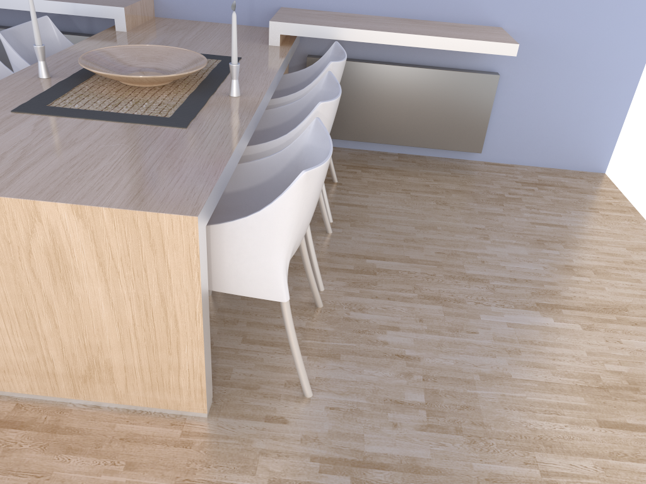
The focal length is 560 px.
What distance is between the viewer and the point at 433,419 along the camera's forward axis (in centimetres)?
180

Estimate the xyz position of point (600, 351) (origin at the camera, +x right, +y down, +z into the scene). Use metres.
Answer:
(1.07, 0.42, 2.15)

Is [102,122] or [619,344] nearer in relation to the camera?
[102,122]

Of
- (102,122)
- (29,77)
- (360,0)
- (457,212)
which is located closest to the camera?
(102,122)

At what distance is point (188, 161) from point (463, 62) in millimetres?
2306

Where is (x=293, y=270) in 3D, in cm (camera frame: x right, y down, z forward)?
(-13, 12, 247)

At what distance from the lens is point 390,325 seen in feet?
7.18

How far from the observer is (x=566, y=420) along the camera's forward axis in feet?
6.04

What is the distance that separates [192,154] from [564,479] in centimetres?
147

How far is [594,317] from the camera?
2.33 metres

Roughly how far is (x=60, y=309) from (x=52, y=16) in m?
2.61

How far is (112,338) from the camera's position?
1597mm

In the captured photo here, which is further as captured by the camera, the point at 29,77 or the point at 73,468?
the point at 29,77

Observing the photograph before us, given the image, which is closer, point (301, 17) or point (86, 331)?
point (86, 331)

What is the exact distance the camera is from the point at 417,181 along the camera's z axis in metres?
3.36

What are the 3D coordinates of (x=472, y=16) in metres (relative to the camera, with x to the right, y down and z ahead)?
(0.87, -1.31, 3.25)

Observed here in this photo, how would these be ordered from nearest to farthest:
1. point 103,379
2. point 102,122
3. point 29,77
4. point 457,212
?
point 103,379 → point 102,122 → point 29,77 → point 457,212

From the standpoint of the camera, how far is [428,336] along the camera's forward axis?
2.15 m

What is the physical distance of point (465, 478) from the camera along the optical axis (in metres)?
1.62

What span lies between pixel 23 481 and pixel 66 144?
959 millimetres

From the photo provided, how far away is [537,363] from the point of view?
206 centimetres

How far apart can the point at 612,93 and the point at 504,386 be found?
2.33m

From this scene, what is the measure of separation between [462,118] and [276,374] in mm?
2238
